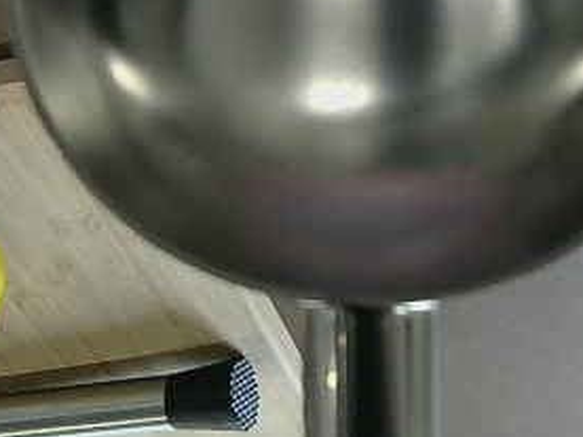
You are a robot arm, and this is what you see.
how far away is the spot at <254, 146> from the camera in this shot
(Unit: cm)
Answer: Maybe 10.9 cm.
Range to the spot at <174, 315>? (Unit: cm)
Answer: Roughly 43.1 cm.
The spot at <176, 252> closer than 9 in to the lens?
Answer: Yes.
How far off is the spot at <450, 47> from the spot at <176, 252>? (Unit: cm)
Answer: Estimated: 4.5 cm.
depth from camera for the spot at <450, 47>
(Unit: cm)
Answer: Close to 10.5 cm.
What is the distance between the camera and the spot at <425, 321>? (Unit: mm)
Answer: Close to 119 mm.
